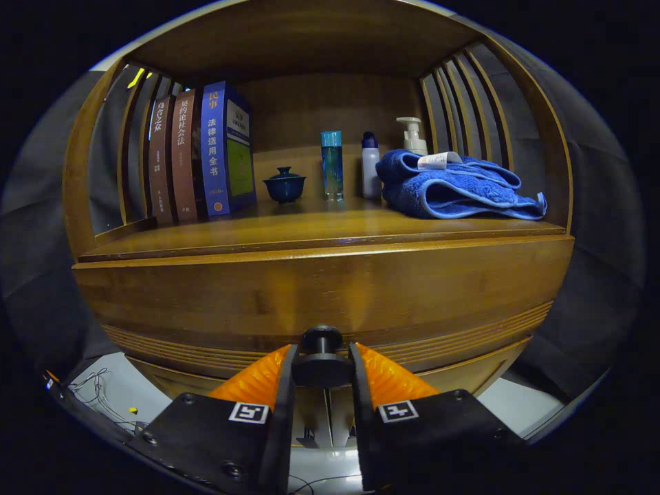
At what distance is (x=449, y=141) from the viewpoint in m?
0.363

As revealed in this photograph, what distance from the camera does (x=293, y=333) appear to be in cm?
12.9

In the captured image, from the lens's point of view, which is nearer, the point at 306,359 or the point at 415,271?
the point at 306,359

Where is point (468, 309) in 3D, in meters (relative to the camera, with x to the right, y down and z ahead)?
(0.098, 0.048, 0.131)

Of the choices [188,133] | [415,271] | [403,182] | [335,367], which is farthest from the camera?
[188,133]

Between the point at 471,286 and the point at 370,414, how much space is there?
110 mm

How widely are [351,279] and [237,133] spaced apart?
363mm

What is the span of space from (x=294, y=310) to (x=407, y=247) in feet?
0.251

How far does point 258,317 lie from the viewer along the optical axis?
125 mm

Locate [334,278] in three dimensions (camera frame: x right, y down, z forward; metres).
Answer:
(0.002, 0.019, 0.120)

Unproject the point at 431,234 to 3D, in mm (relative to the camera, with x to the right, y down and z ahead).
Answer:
(63, -10, 130)

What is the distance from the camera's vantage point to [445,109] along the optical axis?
1.094 feet

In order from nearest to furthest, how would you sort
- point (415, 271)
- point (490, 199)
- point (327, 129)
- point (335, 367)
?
point (335, 367)
point (415, 271)
point (490, 199)
point (327, 129)

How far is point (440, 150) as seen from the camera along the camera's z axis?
0.405 m

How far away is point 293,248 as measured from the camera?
12.7 centimetres

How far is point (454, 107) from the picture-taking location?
0.300m

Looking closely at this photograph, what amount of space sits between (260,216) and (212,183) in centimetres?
12.8

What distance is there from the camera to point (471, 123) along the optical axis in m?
0.273

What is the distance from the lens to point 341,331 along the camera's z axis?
13.0 cm

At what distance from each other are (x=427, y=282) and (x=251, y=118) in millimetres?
495

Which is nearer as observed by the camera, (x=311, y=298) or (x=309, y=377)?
(x=309, y=377)

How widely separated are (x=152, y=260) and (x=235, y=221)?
0.111m

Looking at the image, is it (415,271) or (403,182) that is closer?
(415,271)
